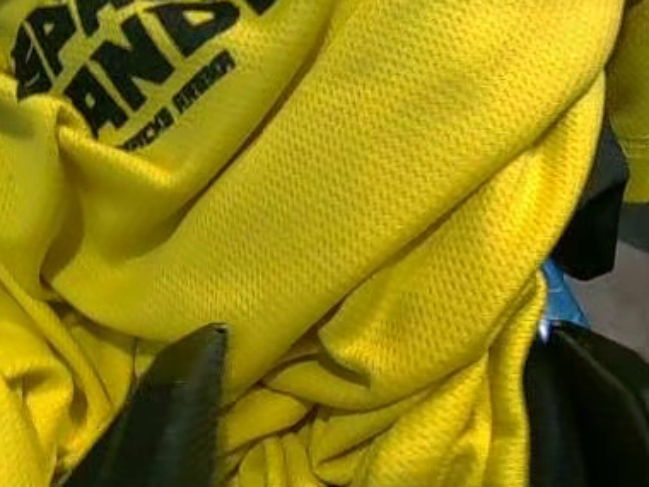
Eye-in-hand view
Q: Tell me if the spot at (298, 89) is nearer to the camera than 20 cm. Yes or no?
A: yes
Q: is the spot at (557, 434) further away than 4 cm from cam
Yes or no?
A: yes
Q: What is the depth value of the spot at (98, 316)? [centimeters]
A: 12.8 cm
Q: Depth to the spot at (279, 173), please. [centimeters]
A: 10.8 cm
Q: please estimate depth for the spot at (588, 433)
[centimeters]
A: 9.1 cm
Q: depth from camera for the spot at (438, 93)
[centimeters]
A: 10.2 cm
